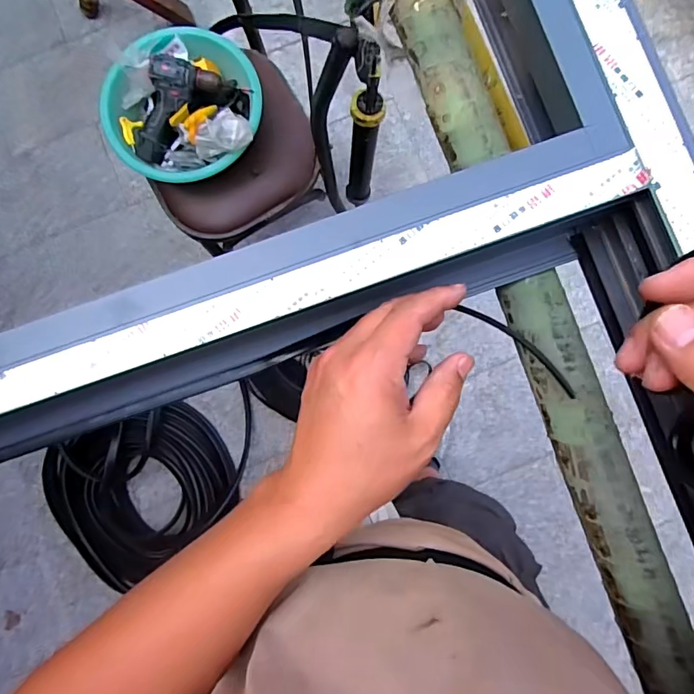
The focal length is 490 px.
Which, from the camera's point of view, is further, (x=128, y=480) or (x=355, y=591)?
(x=128, y=480)

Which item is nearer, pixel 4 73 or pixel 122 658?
pixel 122 658

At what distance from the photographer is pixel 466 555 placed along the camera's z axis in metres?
0.41

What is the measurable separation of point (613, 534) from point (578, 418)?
0.09 meters

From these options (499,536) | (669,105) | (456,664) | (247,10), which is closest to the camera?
(456,664)

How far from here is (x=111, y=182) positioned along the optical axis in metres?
1.44

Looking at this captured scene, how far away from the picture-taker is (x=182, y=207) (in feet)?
3.39

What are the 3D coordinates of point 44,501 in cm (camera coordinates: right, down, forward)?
(-86.8, 44.1, 141.7)

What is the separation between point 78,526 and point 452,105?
1.44 metres

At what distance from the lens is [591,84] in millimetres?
312

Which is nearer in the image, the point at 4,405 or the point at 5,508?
the point at 4,405

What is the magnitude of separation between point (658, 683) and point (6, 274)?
1.68 m

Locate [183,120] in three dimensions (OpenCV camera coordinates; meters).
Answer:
(-0.308, -0.427, 0.906)

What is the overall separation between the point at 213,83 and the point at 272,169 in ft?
0.63

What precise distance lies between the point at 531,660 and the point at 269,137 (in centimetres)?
97.6

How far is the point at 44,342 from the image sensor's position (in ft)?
1.06

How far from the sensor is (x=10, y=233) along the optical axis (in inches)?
56.61

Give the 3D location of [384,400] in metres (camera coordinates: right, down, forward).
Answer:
(0.022, 0.030, 0.289)

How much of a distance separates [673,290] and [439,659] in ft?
0.75

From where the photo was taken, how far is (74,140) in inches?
57.50

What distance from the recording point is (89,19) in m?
1.51

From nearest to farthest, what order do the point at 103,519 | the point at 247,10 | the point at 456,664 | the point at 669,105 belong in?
the point at 456,664 → the point at 669,105 → the point at 247,10 → the point at 103,519

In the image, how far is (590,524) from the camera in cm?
38.9
